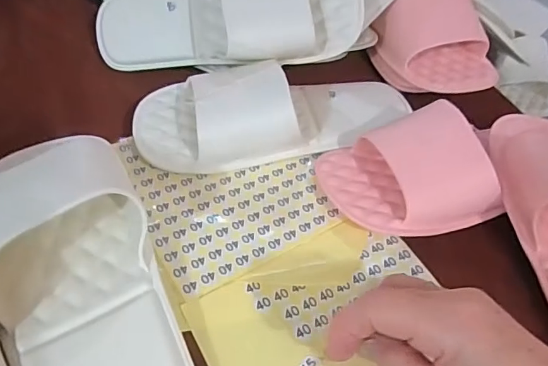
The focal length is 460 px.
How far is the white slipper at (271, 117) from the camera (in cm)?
39.8
